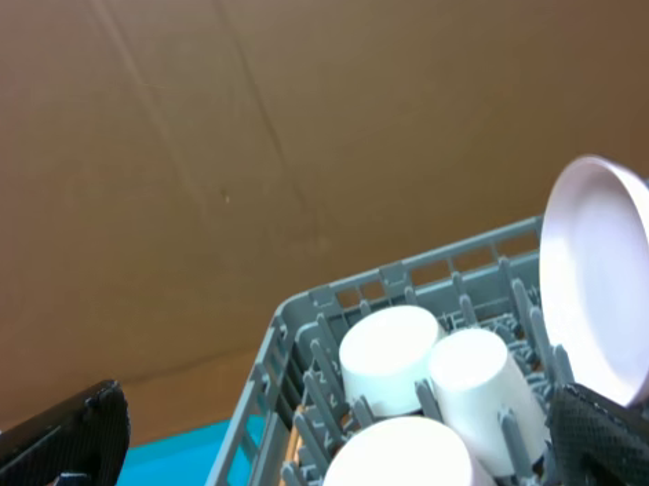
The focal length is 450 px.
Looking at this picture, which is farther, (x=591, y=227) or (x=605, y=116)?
(x=605, y=116)

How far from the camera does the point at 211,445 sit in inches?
20.75

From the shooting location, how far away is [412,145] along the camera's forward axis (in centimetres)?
57.8

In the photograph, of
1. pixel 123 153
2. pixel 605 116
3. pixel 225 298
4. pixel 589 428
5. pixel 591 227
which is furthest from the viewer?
pixel 225 298

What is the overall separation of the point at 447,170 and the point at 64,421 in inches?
22.23

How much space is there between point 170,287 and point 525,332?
0.514 m

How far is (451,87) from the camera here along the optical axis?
54.8cm

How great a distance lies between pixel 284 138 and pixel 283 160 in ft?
0.097

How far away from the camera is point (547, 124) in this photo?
0.550m

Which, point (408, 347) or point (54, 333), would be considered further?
point (54, 333)

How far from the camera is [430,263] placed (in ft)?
1.810

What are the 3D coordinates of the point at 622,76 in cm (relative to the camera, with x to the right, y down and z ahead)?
(35.8, -20.1, 52.1)

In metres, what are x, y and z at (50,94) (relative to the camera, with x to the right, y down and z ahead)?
(-0.369, -0.201, 0.609)

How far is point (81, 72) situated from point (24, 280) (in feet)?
1.171

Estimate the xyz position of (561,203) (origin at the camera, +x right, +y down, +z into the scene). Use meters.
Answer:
(0.204, -0.034, 0.377)

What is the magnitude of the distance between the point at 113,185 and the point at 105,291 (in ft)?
0.594

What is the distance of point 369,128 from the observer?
22.73 inches

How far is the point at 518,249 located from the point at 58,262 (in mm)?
675

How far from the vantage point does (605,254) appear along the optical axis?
1.118 feet

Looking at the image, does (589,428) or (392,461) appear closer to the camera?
(589,428)

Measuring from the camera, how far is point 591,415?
7.8cm

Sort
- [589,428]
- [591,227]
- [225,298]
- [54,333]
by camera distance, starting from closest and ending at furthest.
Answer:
1. [589,428]
2. [591,227]
3. [225,298]
4. [54,333]

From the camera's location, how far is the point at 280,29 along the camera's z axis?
1.787ft
